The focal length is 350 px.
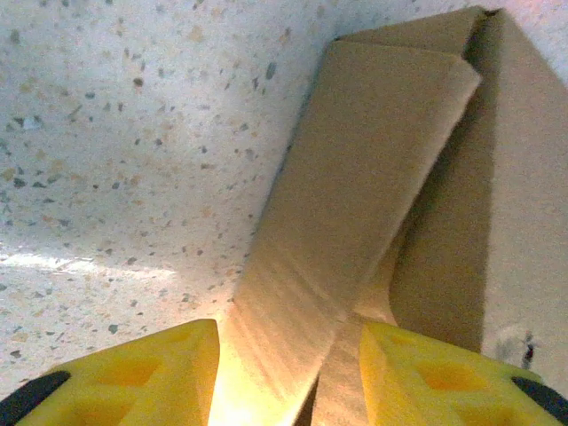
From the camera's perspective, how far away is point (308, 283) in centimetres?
11.3

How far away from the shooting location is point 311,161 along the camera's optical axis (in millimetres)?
117

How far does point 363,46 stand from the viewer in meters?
0.104

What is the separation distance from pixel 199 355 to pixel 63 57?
76mm

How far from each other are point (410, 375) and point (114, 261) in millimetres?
93

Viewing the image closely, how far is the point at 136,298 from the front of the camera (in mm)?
123

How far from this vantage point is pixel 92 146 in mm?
93

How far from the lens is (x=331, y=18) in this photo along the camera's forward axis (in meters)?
0.115

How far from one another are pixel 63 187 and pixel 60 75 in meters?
0.029

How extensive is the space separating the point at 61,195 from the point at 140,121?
3.0 cm

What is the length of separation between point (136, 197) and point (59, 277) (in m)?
0.034

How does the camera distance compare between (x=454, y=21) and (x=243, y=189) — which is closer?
(x=454, y=21)

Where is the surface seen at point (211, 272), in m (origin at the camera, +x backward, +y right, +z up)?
(-0.137, -0.029, -0.024)

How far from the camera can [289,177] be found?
0.414 ft

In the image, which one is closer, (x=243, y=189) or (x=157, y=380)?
(x=157, y=380)

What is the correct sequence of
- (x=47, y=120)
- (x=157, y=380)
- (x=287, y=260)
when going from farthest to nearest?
(x=287, y=260) > (x=47, y=120) > (x=157, y=380)

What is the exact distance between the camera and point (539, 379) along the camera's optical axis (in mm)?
62

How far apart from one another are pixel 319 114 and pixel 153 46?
54 millimetres

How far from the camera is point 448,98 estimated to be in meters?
0.083

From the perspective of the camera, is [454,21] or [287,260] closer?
[454,21]

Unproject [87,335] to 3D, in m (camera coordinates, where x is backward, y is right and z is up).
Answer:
(-0.119, -0.068, -0.043)

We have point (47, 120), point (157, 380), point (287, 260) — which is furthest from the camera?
point (287, 260)

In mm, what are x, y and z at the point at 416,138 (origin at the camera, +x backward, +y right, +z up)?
(-87, 34, 19)
